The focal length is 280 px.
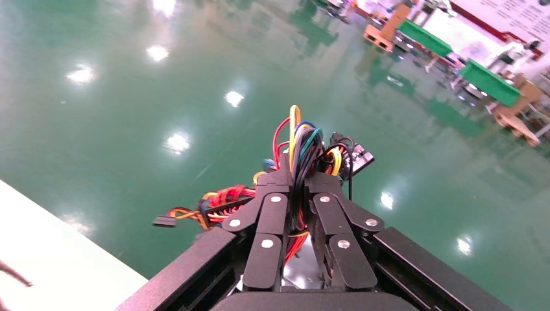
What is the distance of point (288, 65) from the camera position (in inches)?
101.98

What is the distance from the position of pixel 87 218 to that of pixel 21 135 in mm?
496

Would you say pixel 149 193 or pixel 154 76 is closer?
pixel 149 193

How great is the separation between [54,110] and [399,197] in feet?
7.068

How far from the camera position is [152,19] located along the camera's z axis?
2.149 meters

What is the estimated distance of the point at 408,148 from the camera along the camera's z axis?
2600 millimetres

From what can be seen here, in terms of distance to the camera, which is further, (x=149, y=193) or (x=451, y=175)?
(x=451, y=175)

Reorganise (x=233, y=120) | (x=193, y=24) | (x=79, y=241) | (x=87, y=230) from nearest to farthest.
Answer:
(x=79, y=241) → (x=87, y=230) → (x=233, y=120) → (x=193, y=24)

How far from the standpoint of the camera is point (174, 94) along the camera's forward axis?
1707 millimetres

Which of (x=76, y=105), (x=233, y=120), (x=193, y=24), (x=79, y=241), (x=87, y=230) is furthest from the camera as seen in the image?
(x=193, y=24)

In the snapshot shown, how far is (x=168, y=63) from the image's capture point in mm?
1882

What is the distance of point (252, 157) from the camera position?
5.329 feet

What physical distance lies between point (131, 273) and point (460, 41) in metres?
6.666

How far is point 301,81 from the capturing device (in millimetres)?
2515

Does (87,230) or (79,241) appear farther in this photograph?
(87,230)

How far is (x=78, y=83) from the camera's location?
147.3 cm

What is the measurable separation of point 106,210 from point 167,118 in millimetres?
622

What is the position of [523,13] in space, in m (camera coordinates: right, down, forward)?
(4.302, -2.527, 4.896)

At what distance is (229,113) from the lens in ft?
5.890

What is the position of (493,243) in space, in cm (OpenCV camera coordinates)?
(167.1, 65.7, 215.6)

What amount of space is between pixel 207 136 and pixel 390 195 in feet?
4.464

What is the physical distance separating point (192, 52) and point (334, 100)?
1283 millimetres

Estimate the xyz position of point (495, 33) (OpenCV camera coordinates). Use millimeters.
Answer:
(4042, -2325, 5186)
